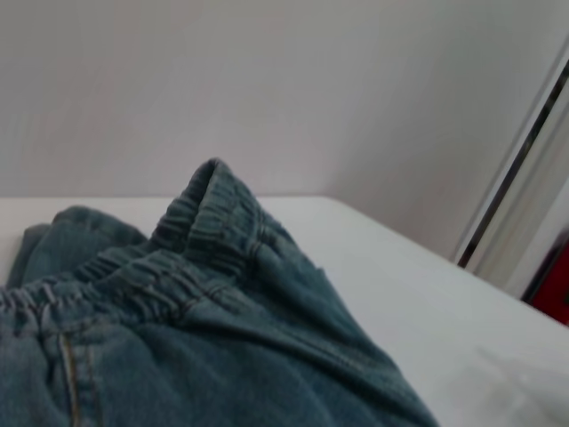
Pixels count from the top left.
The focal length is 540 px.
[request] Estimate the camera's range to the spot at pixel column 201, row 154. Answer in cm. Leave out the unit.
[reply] 52.0
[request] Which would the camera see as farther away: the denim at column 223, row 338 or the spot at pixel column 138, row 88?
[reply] spot at pixel column 138, row 88
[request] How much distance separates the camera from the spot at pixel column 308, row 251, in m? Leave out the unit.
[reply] 0.506
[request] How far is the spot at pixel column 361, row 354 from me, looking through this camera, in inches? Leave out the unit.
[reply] 11.3
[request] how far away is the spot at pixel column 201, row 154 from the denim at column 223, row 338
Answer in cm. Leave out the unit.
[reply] 28.5
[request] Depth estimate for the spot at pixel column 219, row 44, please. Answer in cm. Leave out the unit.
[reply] 47.3
